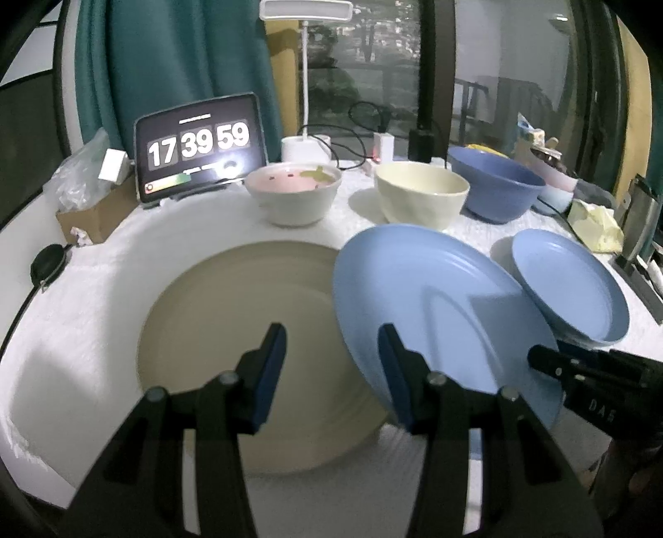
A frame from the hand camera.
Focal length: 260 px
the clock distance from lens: 37 cm
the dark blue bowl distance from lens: 26 cm
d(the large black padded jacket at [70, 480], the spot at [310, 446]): Not in the image
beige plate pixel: [221, 317]
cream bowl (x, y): [423, 195]
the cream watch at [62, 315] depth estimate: Can't see any cream watch
